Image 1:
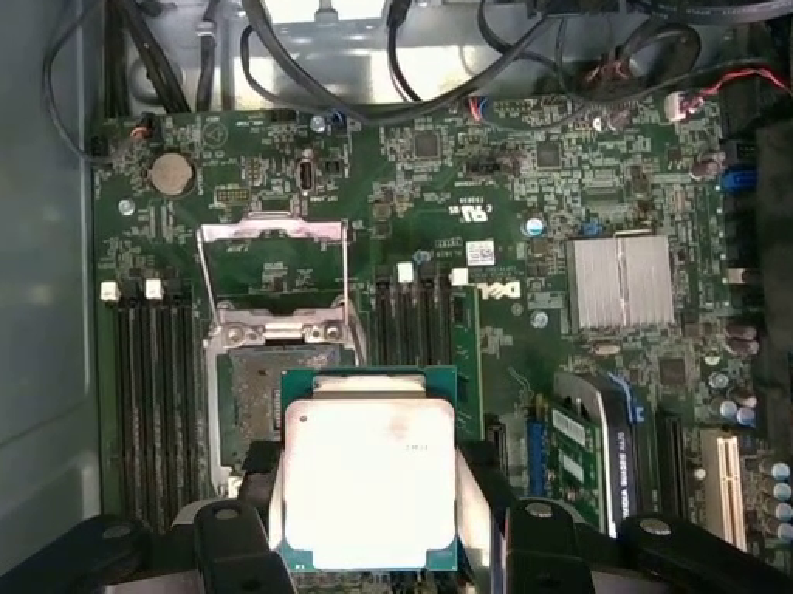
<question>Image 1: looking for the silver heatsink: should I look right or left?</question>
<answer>right</answer>
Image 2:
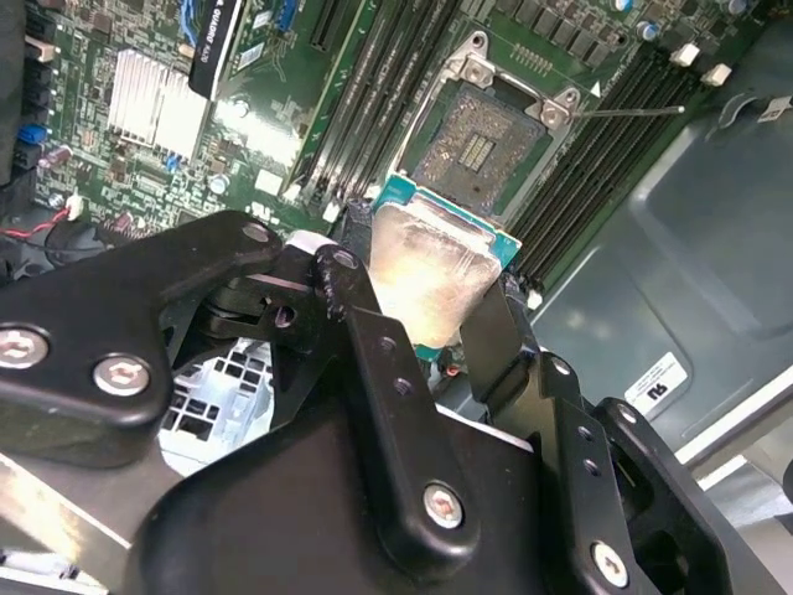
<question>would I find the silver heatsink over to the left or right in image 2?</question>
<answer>left</answer>
